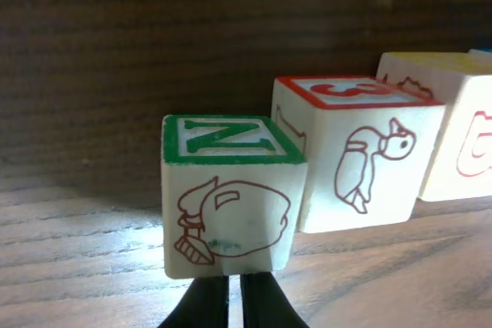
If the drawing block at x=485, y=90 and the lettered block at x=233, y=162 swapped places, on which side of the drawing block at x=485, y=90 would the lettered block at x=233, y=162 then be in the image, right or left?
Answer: right
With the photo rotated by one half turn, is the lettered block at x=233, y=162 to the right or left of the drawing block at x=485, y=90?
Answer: right
